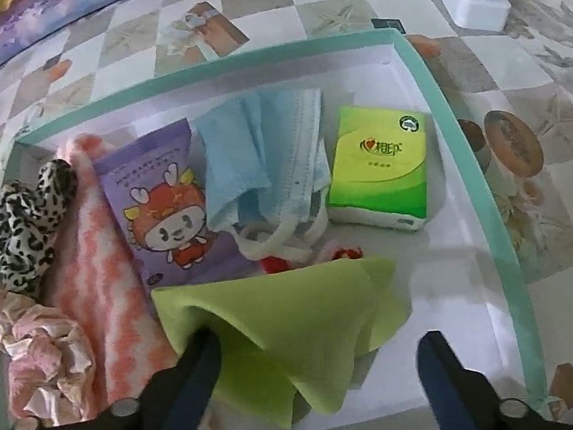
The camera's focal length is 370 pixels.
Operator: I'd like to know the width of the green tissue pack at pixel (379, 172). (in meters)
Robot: approximately 0.046 meters
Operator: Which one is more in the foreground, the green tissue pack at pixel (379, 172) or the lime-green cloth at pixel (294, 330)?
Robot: the lime-green cloth
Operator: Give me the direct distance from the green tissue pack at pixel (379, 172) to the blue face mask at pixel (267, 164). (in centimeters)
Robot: approximately 5.5 centimeters
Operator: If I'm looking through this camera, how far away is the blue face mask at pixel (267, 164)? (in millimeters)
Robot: approximately 174 millimeters
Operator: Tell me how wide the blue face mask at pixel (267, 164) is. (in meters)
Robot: approximately 0.061 meters
